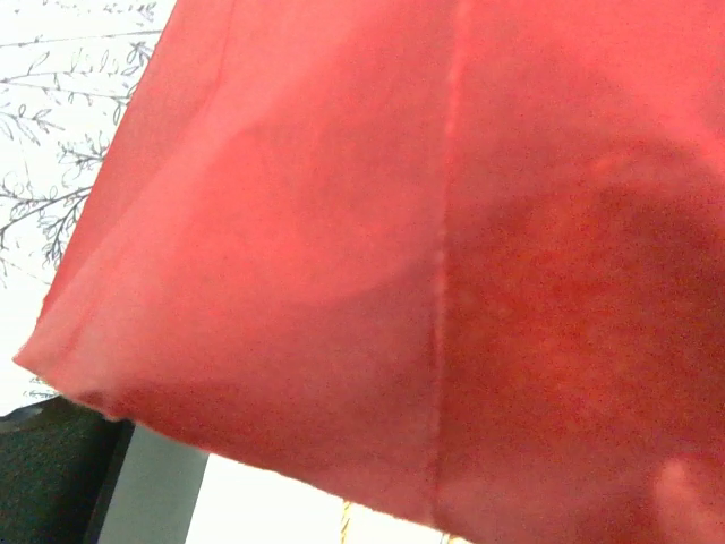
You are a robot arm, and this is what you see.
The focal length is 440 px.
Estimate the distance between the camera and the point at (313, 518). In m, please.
0.181m.

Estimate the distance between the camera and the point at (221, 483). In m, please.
0.163m.

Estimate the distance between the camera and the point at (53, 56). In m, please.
0.134m.

